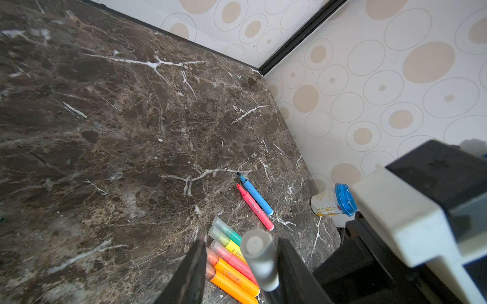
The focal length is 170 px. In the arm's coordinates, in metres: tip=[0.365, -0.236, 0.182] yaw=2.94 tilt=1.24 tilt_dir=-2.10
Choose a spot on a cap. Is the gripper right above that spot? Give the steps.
Cap: at (259, 260)
Spot straight below the gripper: (241, 248)
Error right in the image ≈ -0.003 m
Error up in the image ≈ -0.007 m
Image right, in the arm's axes = (cos(yaw), sin(yaw)) = (cos(2.94), sin(2.94)) = (-0.980, 0.200)
Image up, in the arm's axes = (-sin(yaw), cos(yaw)) = (-0.200, -0.980)
Move = error right × image right + error up × image up = -0.003 × (-0.980, 0.200) + (-0.007) × (-0.200, -0.980) = (0.004, 0.006) m
New position = tip + move = (0.365, -0.236) + (0.004, 0.006) = (0.369, -0.230) m
Distance to move = √(0.004² + 0.006²) = 0.007 m
Lined up (within 0.02 m)? 0.007 < 0.02, so yes
